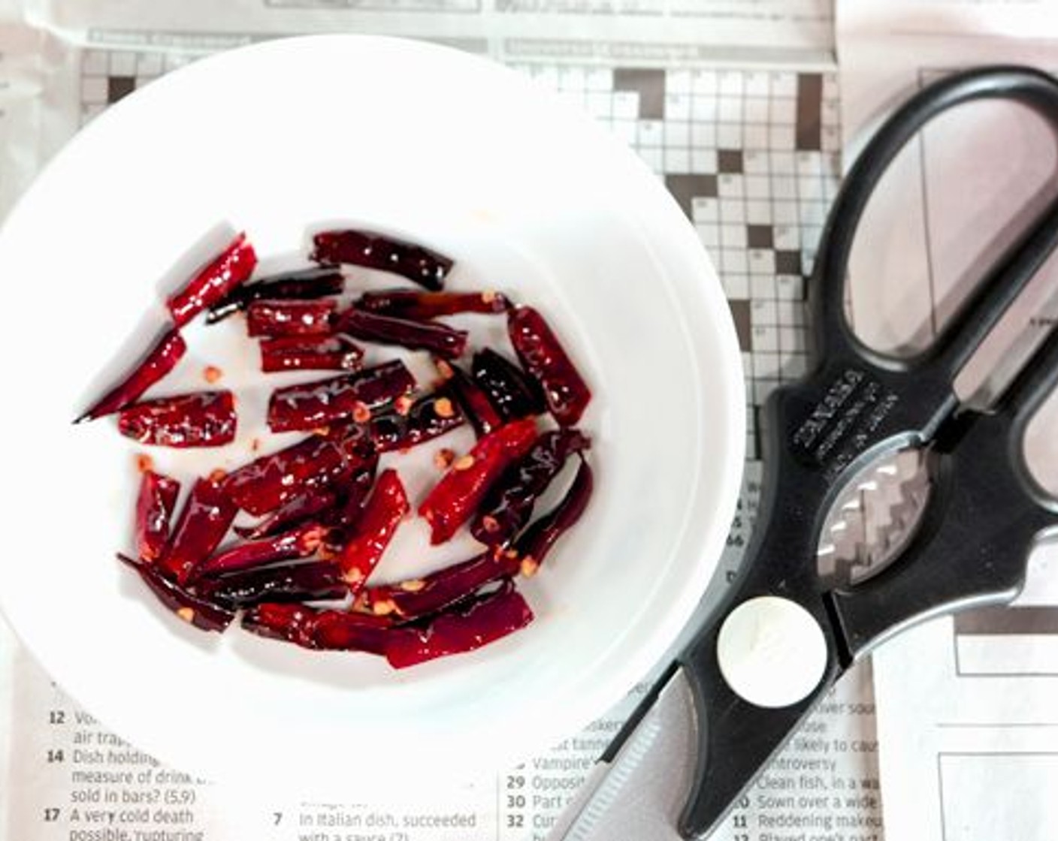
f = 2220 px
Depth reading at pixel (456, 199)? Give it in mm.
Approximately 397mm

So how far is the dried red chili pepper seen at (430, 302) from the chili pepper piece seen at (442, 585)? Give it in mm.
Approximately 50mm

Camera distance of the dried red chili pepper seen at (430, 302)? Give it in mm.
Approximately 392mm

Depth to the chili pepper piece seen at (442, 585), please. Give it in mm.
Approximately 385mm

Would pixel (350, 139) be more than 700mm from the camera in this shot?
Nope

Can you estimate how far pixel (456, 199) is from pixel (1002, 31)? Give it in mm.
Approximately 108mm

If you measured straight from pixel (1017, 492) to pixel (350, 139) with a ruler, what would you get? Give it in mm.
Approximately 131mm

